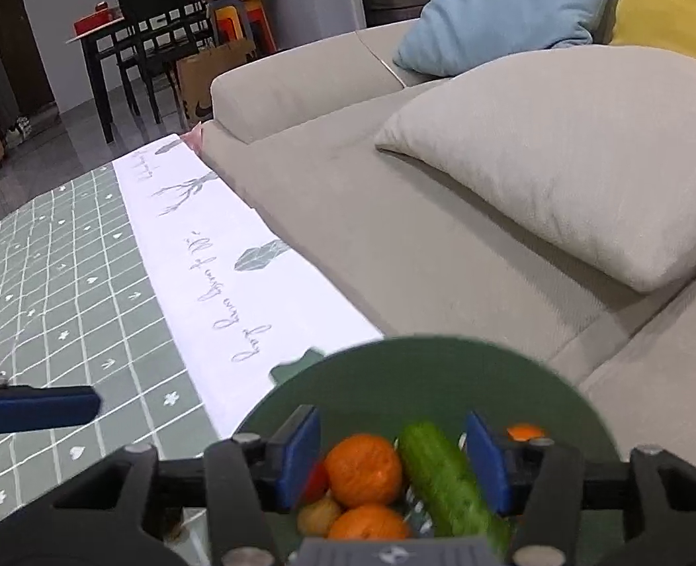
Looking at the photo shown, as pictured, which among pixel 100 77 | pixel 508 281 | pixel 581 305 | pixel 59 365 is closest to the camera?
pixel 581 305

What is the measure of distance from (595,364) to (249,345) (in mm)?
282

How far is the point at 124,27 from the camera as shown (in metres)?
2.533

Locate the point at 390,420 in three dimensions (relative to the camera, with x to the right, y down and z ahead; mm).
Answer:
(25, 82, 286)

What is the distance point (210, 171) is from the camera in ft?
2.507

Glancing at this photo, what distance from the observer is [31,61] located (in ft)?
13.058

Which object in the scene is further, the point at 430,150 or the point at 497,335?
the point at 430,150

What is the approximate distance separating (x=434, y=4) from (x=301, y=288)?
775mm

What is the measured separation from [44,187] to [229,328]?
281.6 centimetres

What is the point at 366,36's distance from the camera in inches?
40.74

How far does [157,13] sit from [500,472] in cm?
317.2

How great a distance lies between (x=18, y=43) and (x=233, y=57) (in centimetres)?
344.8

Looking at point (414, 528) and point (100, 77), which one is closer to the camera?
point (414, 528)

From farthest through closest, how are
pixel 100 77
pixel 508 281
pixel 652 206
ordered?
pixel 100 77 > pixel 508 281 > pixel 652 206

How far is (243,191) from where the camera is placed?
676 mm

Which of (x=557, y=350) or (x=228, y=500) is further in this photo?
(x=557, y=350)

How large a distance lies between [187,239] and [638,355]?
0.510 m

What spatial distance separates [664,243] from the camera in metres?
0.308

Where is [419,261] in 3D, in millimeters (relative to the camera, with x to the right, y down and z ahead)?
(66, -20, 455)

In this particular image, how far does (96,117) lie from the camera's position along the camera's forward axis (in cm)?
373.3

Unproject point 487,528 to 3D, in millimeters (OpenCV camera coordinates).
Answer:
(64, 116, 207)

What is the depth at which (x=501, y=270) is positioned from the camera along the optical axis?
0.422 metres

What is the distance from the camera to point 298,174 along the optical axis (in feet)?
2.205
